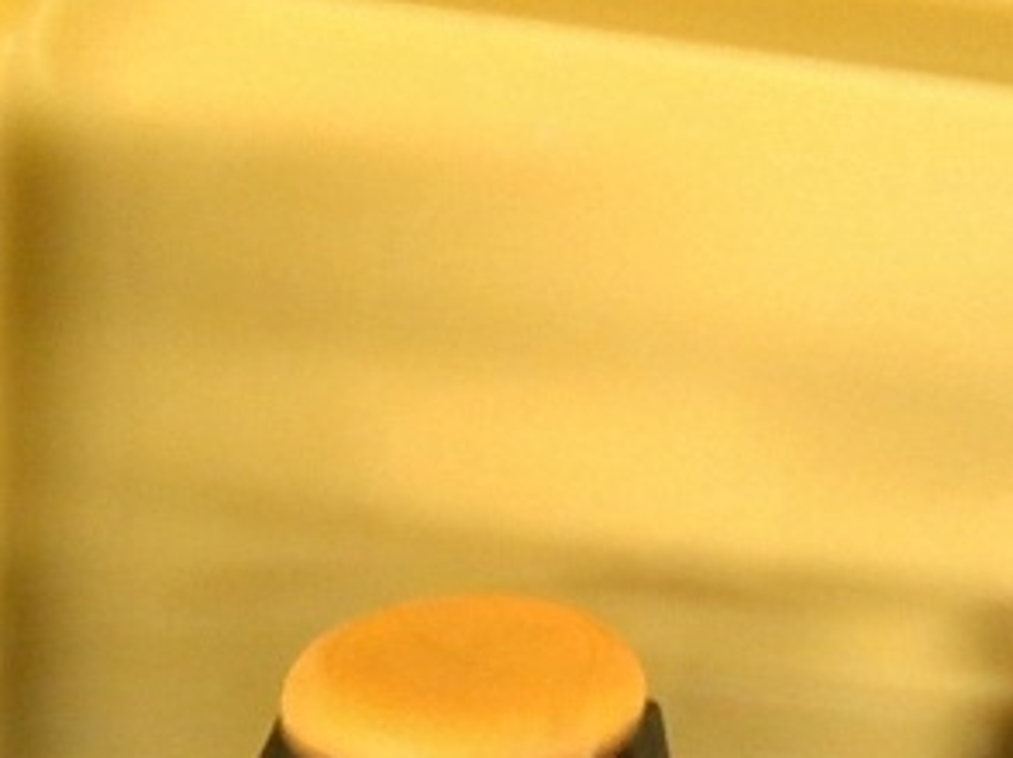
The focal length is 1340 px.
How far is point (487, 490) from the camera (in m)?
0.18
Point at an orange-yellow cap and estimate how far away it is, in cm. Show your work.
Position in the image: (439, 701)
Endpoints: (284, 702), (642, 702)
Apparent span = 642 - 284 = 358 px
Physical span ≈ 3.7 cm
Distance = focal length * physical span / apparent span = 1340 * 3.7 / 358 = 13.8 cm
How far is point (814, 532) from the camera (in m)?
0.18
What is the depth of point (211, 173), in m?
0.17
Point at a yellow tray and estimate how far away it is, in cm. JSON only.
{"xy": [263, 198], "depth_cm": 17.2}
